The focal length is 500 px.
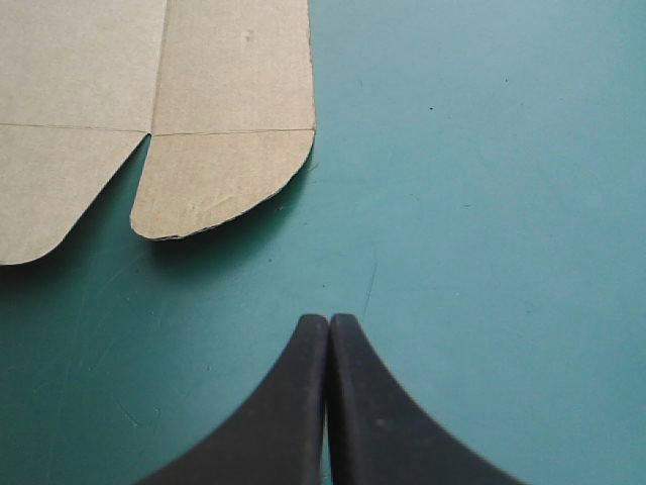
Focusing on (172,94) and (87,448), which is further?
(172,94)

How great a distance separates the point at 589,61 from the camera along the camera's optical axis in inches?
12.85

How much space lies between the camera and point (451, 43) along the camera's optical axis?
0.34 metres

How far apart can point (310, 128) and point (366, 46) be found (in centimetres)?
8.1

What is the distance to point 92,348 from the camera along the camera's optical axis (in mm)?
237

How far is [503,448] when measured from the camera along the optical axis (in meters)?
0.21

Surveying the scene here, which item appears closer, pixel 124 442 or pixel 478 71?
pixel 124 442

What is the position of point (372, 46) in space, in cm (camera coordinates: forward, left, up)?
(33.3, -3.4, 11.4)

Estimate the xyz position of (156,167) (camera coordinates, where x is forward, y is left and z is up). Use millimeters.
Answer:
(281, 93, 29)

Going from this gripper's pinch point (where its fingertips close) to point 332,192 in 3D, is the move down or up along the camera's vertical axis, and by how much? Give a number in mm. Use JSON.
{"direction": "up", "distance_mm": 47}

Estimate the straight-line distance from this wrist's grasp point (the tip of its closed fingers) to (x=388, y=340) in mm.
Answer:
122

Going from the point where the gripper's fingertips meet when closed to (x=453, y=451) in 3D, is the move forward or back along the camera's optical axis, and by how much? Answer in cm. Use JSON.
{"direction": "back", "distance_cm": 5.5}

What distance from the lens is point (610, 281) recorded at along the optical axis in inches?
9.94

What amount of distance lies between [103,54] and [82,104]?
0.04 metres

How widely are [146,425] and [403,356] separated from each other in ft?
0.39

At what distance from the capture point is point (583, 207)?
0.896ft

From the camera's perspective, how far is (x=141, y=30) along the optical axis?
1.094 ft

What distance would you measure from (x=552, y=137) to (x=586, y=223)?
0.06 m

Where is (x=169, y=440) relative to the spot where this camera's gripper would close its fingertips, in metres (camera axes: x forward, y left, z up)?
(0.095, 0.067, -0.063)

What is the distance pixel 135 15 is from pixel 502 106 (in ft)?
0.81

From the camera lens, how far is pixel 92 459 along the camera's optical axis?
0.700 ft

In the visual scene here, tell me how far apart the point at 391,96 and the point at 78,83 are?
0.19 m

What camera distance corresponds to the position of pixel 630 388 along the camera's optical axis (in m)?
0.23

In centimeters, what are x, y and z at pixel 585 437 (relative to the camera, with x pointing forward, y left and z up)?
(21.7, -11.4, -9.4)

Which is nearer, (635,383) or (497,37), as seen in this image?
(635,383)
